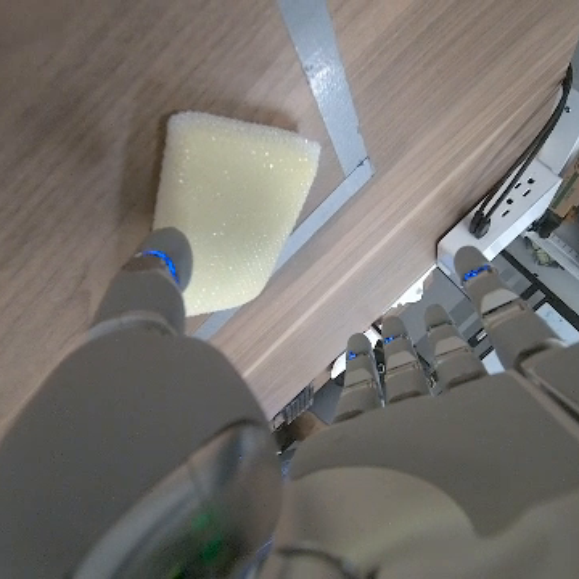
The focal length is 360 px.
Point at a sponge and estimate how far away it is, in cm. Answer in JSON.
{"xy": [240, 166], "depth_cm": 14.9}
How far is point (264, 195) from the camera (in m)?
0.168
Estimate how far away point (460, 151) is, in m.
0.297
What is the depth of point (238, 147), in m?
0.143
